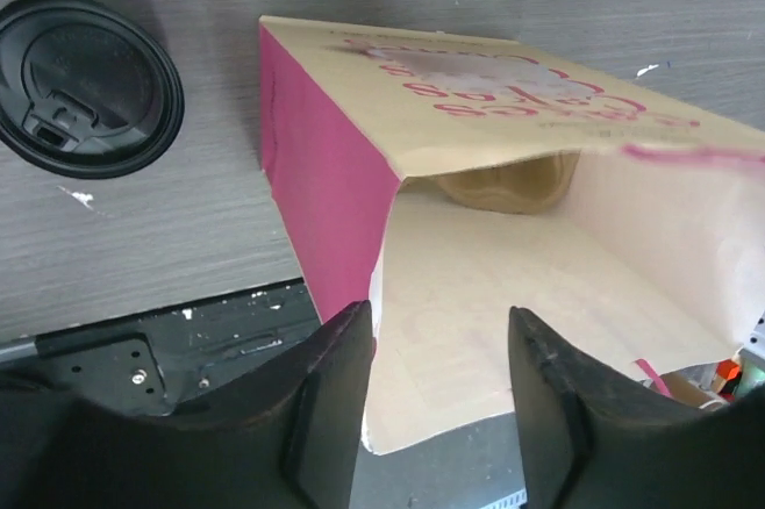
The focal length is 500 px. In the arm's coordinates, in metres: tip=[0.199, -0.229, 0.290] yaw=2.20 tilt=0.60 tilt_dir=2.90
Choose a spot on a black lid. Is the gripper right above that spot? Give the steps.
Black lid: pixel (74, 79)
Where the gripper would land: (276, 124)
Error right in the image ≈ -0.103 m
Error up in the image ≈ 0.040 m
Image right, in the arm's axes = (cos(yaw), sin(yaw)) = (cos(2.20), sin(2.20)) = (-0.589, 0.808)
Image up, in the arm's axes = (-sin(yaw), cos(yaw)) = (-0.808, -0.589)
Move = error right × image right + error up × image up = -0.103 × (-0.589, 0.808) + 0.040 × (-0.808, -0.589) = (0.028, -0.107) m
Goal = tip + move = (0.199, -0.229) + (0.028, -0.107) = (0.227, -0.336) m
Distance to move = √(0.028² + (-0.107)²) = 0.111 m
Lined up (within 0.02 m)? 0.111 ≥ 0.02, so no
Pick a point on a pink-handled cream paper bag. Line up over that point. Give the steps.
Pink-handled cream paper bag: pixel (626, 237)
Where the gripper would land: (276, 124)
Error right in the image ≈ 0.183 m
Error up in the image ≈ -0.061 m
Image right, in the arm's axes = (cos(yaw), sin(yaw)) = (cos(2.20), sin(2.20)) = (-0.589, 0.808)
Image up, in the arm's axes = (-sin(yaw), cos(yaw)) = (-0.808, -0.589)
Move = error right × image right + error up × image up = 0.183 × (-0.589, 0.808) + (-0.061) × (-0.808, -0.589) = (-0.058, 0.184) m
Goal = tip + move = (0.199, -0.229) + (-0.058, 0.184) = (0.141, -0.045) m
Distance to move = √((-0.058)² + 0.184²) = 0.193 m
Lined up to begin with (within 0.02 m)? 0.193 ≥ 0.02, so no
